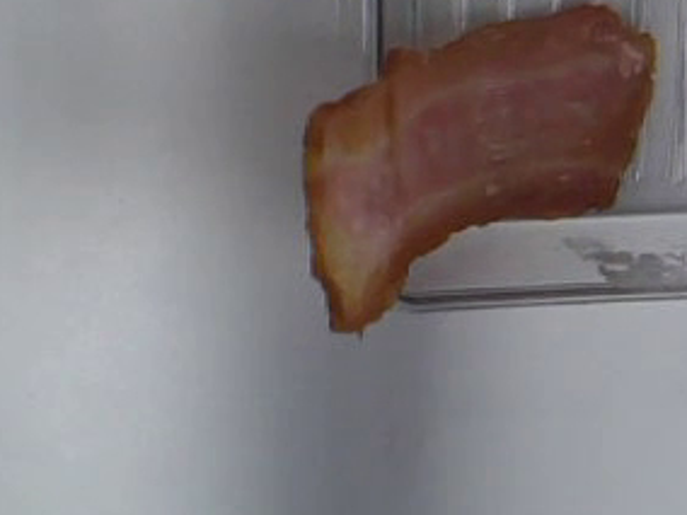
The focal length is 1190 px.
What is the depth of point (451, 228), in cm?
27.0
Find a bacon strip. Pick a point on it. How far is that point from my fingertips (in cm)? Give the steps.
Where the fingertips would meet: pixel (364, 514), depth: about 12.1 cm
Bacon strip: pixel (477, 143), depth: about 27.5 cm
Ahead = object depth - fingertip depth = 27.5 - 12.1 = 15.4 cm
Right of the fingertips: about 2.6 cm
Down from the fingertips: about -4.5 cm
Total distance = sqrt(ahead^2 + right^2 + down^2) = sqrt(15.4^2 + 2.6^2 + (-4.5)^2) = 16.3 cm
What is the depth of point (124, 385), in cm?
28.3
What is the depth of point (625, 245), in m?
0.27
